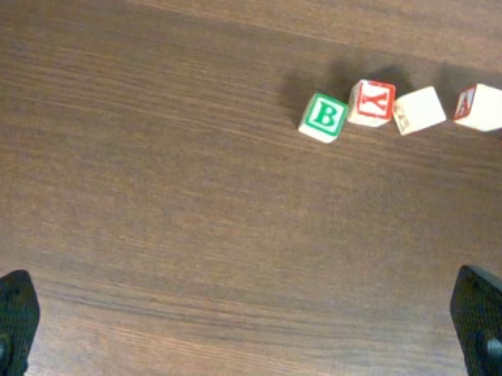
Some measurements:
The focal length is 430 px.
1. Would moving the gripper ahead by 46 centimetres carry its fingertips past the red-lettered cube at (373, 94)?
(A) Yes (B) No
A
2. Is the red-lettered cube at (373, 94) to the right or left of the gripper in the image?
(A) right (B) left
A
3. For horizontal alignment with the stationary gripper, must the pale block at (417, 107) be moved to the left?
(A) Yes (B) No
A
